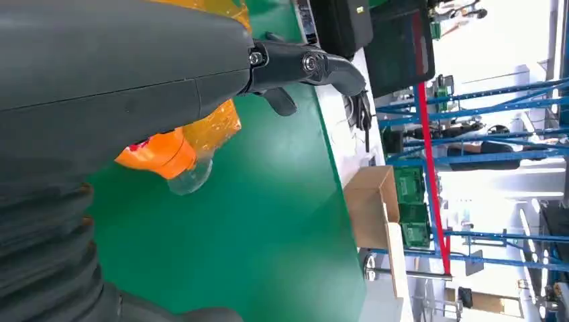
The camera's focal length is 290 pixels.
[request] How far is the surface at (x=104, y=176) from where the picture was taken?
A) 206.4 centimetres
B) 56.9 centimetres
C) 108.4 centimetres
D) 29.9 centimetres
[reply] D
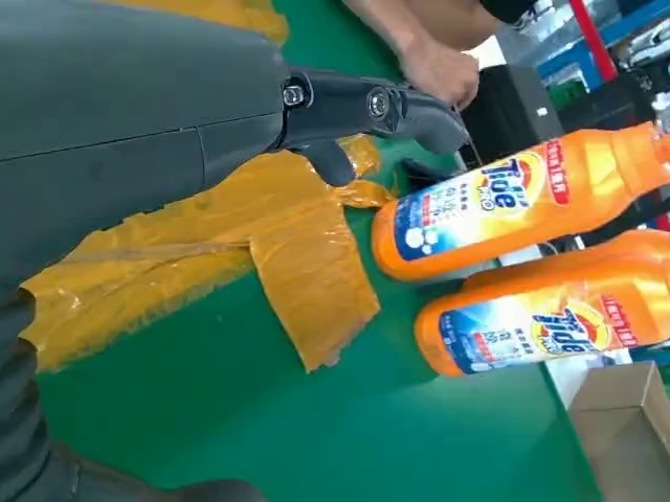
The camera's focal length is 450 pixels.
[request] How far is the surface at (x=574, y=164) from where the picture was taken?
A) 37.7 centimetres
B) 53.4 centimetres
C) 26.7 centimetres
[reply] A
